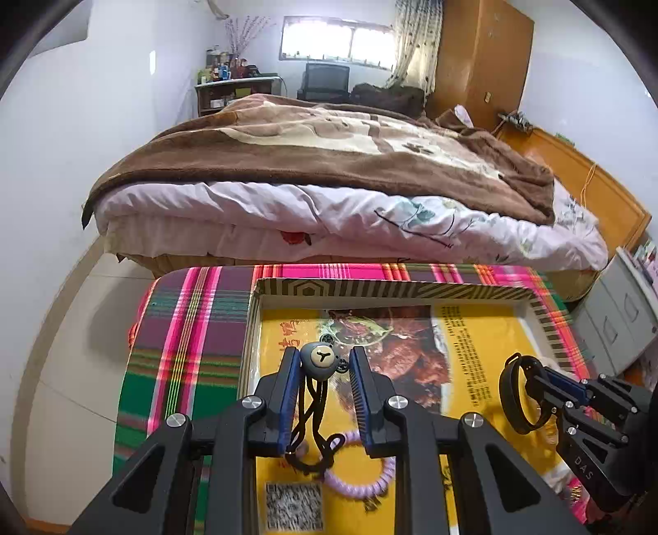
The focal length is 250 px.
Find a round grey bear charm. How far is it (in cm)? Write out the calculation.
Location: (320, 361)
Endpoints: (307, 343), (329, 377)
Apparent size = sqrt((329 - 307)^2 + (377 - 343)^2) = 40 px
Real size ≈ 2.1 cm
Distance = focal length * real size / apparent size = 250 * 2.1 / 40 = 13.1 cm
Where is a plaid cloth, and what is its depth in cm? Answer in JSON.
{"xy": [188, 333], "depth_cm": 20.4}
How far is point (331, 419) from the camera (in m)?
0.167
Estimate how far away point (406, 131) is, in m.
1.123
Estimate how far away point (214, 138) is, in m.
0.559
